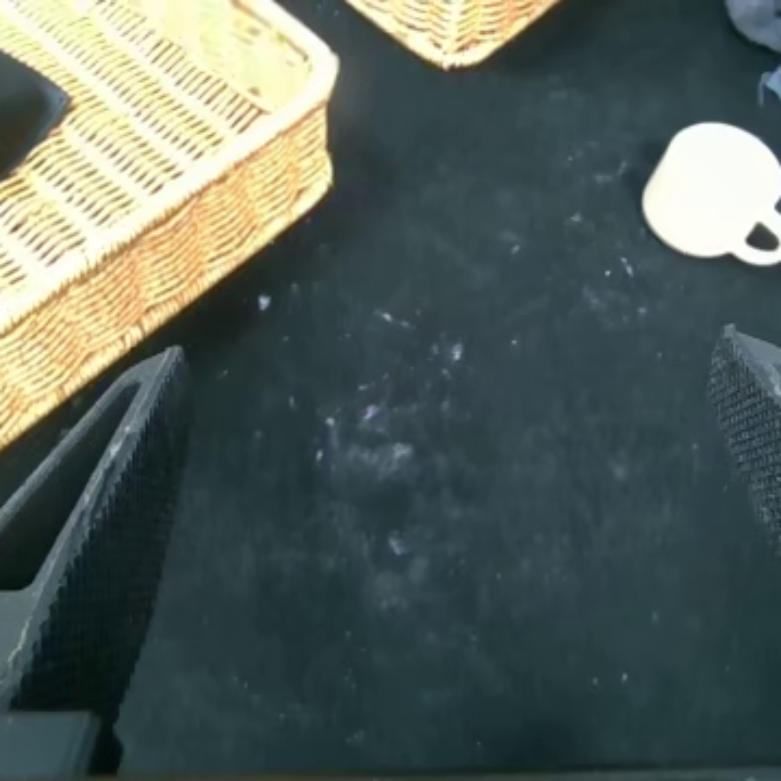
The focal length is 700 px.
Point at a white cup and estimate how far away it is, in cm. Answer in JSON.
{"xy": [714, 191], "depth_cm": 32.7}
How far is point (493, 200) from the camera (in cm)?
35.8
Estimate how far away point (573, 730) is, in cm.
25.5
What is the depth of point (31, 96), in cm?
33.2
